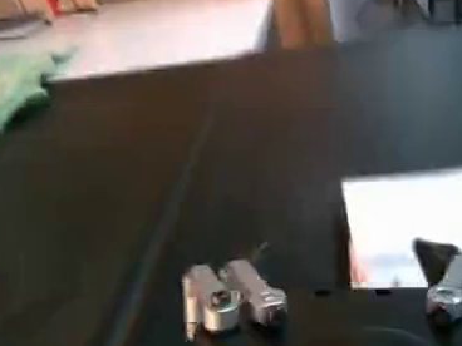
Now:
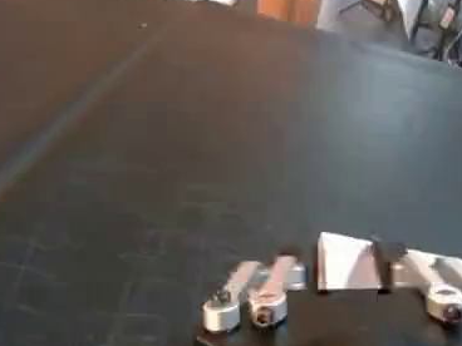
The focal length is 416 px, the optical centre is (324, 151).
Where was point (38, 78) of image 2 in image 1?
[162, 146]
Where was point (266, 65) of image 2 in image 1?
[301, 85]
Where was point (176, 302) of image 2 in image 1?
[293, 233]
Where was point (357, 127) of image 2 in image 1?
[377, 102]
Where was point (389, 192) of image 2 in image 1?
[411, 136]
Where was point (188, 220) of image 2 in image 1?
[284, 192]
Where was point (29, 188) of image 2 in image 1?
[189, 204]
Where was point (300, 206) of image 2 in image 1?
[351, 163]
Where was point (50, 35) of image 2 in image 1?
[156, 119]
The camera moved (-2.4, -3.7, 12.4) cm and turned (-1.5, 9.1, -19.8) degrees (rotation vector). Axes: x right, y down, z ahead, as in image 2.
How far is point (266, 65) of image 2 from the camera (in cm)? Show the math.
Match in image 1: (301, 85)
Lens distortion: small
Corrected for the turn = (301, 85) rotated by (1.5, -9.1, 19.8) degrees = (261, 57)
Parallax in y = 57 - 65 = -8 px, too small to triangulate
Estimated depth ≈ 41.0 cm
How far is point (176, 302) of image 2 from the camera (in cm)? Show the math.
Match in image 1: (293, 233)
Lens distortion: small
Corrected for the turn = (293, 233) rotated by (1.5, -9.1, 19.8) degrees = (202, 197)
Parallax in y = 197 - 302 = -105 px
Pixels from centre = 197 - 151 = 46 px
Depth = (focal length · move down - pixels from centre · move ahead) / parallax = (416 · (-3.7) - 46 · 12.4) / (-105) = (-1539.2 - 570.4) / (-105) = -2109.6 / (-105) = 20.1 cm
